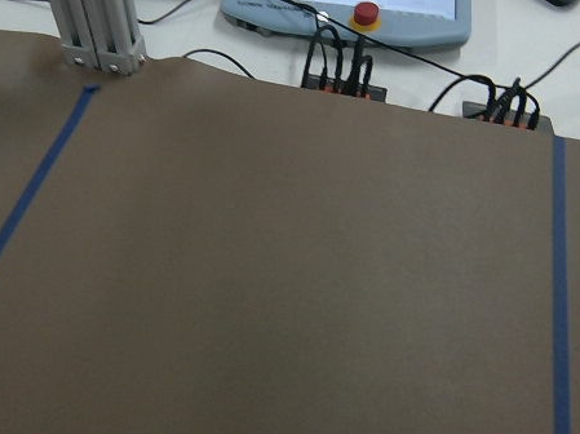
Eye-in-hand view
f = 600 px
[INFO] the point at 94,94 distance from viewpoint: 513 millimetres
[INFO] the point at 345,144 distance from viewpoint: 494 millimetres
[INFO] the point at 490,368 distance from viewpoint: 396 millimetres
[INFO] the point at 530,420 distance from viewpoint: 379 millimetres
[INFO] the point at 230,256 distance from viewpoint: 434 millimetres
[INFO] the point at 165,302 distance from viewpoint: 412 millimetres
